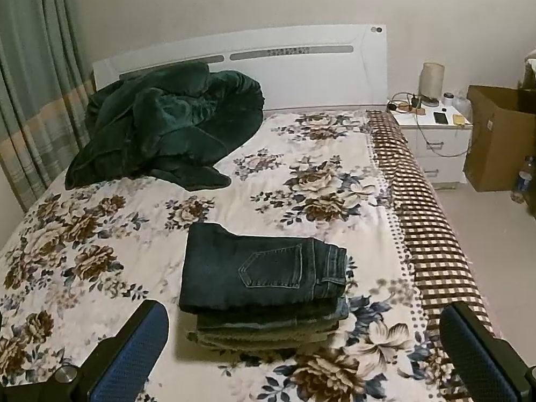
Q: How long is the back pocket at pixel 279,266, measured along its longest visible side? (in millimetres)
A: 119 mm
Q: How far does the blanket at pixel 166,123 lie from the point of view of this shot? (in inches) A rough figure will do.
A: 48 in
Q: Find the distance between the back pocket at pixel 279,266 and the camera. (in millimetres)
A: 615 mm
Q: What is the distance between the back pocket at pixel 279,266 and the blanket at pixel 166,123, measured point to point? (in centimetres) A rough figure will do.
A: 92 cm
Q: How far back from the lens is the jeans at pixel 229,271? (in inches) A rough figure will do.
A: 24 in
